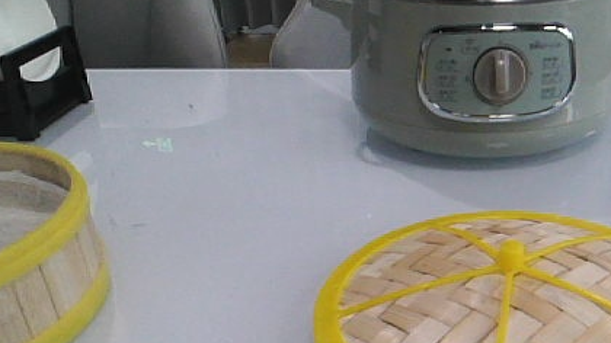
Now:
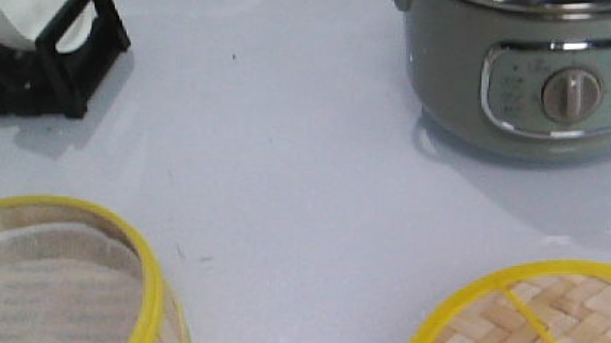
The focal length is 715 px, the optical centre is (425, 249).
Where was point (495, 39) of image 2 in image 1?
[429, 26]
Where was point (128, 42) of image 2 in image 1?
[90, 97]
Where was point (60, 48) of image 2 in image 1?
[24, 75]
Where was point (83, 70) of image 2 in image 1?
[42, 107]
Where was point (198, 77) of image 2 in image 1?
[154, 119]
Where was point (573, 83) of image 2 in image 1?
[501, 62]
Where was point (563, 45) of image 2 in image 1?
[490, 27]
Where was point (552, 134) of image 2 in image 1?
[485, 117]
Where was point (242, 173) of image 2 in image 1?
[186, 174]
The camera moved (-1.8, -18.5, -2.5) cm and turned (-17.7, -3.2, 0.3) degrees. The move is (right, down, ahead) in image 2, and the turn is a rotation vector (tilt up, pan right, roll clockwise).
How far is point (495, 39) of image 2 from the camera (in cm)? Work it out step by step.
In image 1: (429, 26)
Lens distortion: small
Without the rotation = (429, 26) rotated by (17.7, 3.2, -0.3) degrees = (471, -253)
Parallax in y = -253 - 39 = -292 px
Pixels from centre = -253 - 249 = -502 px
Depth = (focal length * move down - pixels from centre * move ahead) / parallax = (715 * (-18.5) - (-502) * (-2.5)) / (-292) = (-13227.5 - 1255) / (-292) = -14482.5 / (-292) = 49.6 cm
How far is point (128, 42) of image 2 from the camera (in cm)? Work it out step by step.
In image 1: (90, 97)
Lens distortion: small
Without the rotation = (90, 97) rotated by (17.7, 3.2, -0.3) degrees = (99, -149)
Parallax in y = -149 - 42 = -191 px
Pixels from centre = -149 - 249 = -398 px
Depth = (focal length * move down - pixels from centre * move ahead) / parallax = (715 * (-18.5) - (-398) * (-2.5)) / (-191) = (-13227.5 - 995) / (-191) = -14222.5 / (-191) = 74.5 cm
